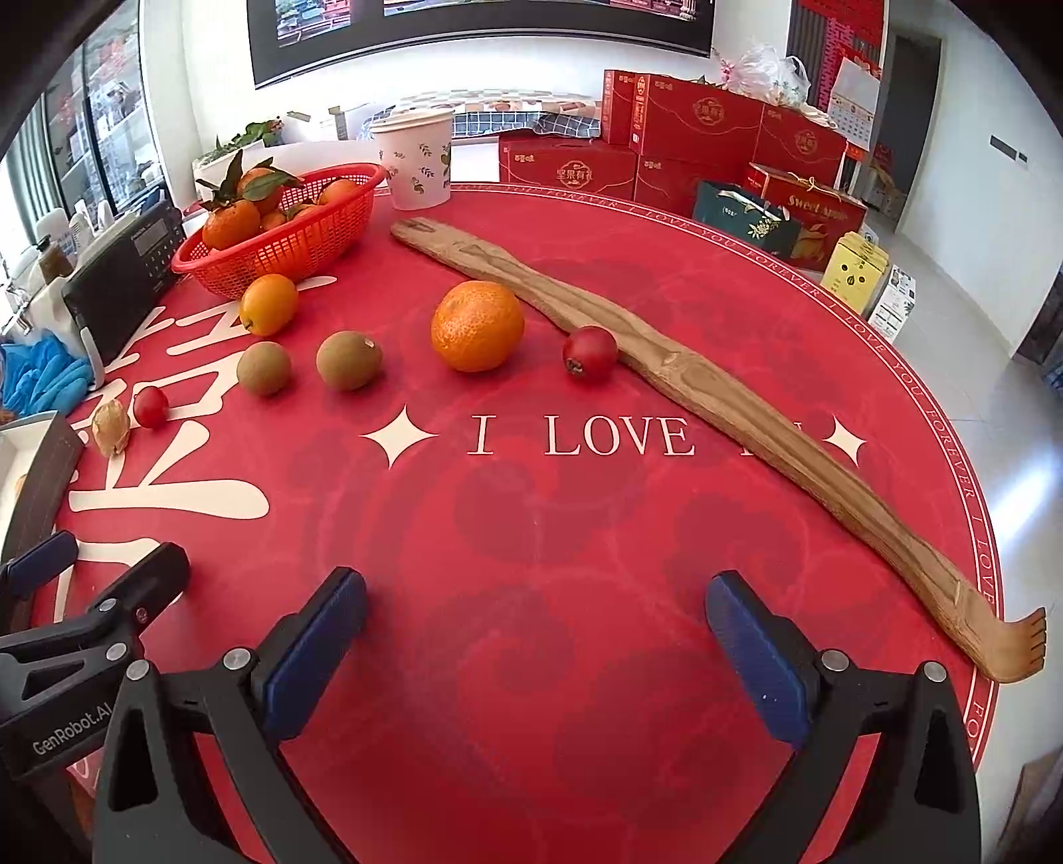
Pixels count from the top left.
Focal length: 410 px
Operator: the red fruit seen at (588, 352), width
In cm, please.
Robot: 2.0cm.
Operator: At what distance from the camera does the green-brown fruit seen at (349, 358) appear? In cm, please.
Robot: 14.3cm.
